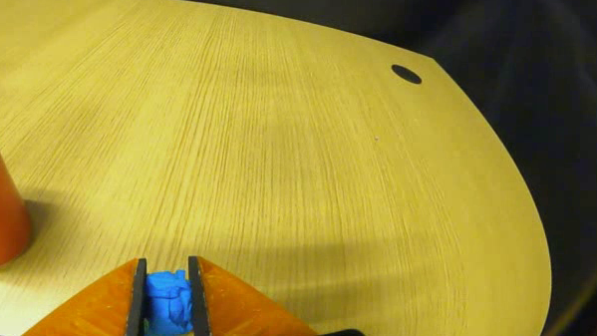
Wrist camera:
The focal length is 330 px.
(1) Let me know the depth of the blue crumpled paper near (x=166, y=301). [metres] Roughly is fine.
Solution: Around 0.11m.
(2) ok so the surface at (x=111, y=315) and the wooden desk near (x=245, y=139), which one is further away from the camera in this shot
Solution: the wooden desk near (x=245, y=139)
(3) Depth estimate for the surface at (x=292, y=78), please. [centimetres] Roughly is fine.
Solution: 36cm or so.
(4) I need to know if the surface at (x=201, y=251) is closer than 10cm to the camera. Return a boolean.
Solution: false
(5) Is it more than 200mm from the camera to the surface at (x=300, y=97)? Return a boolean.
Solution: true
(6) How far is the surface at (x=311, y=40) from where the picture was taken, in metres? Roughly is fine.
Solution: Roughly 0.49m.
